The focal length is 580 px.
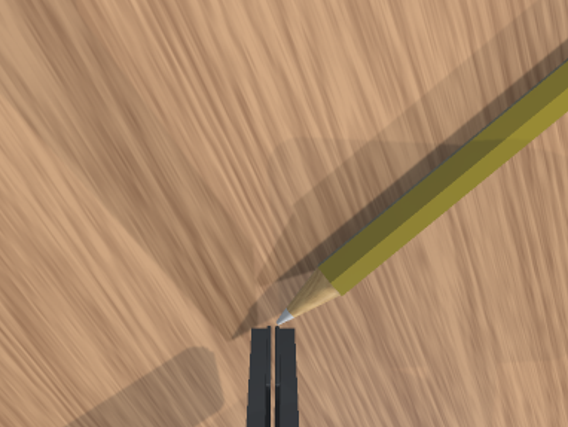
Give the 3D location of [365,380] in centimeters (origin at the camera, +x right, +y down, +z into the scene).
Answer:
(2.1, 4.3, 15.3)

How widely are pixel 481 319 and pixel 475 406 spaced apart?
0.101ft

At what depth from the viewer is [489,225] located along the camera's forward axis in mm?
144

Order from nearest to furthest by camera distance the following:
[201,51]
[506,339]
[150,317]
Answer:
[201,51] → [150,317] → [506,339]

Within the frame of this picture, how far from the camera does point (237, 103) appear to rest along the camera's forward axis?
0.113m

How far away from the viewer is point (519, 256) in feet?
0.494

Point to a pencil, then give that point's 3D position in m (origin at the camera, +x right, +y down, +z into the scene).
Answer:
(475, 159), at (0.041, -0.011, 0.124)

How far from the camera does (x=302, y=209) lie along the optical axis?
12.7cm

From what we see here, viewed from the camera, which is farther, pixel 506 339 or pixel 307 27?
pixel 506 339

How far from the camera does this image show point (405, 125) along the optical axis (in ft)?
0.412

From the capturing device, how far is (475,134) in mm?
132

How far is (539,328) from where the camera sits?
16.4cm

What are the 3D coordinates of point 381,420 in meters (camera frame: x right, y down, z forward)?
(0.027, 0.056, 0.161)

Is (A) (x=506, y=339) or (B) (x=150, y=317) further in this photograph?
(A) (x=506, y=339)

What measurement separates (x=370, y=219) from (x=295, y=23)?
0.157 ft

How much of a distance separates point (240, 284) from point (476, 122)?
64mm

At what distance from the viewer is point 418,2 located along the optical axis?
115 mm

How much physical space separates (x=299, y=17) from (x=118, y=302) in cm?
7.0
